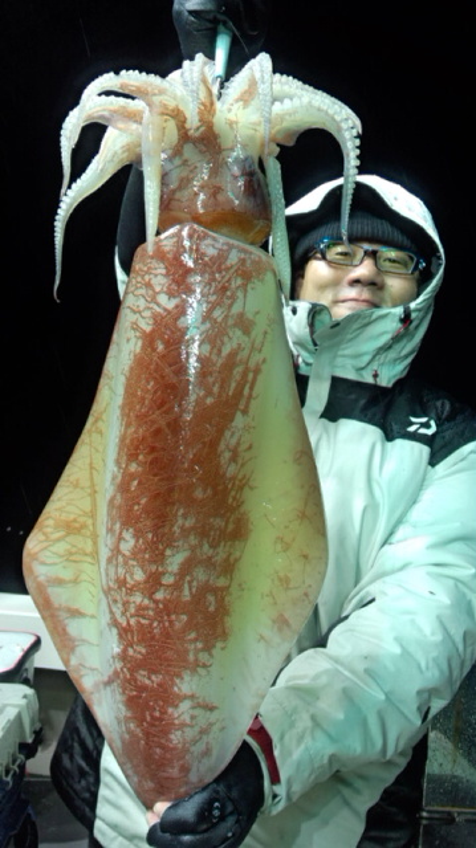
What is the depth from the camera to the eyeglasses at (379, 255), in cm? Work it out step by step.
Opposite edges: (314, 249), (425, 266)
True span across the view ≈ 15.4 cm
Span in pixels = sqrt((425 - 314)^2 + (266 - 249)^2) = 112 px
Focal length ≈ 630 px
Distance = focal length * true span / span in pixels = 630 * 15.4 / 112 = 86.6 cm
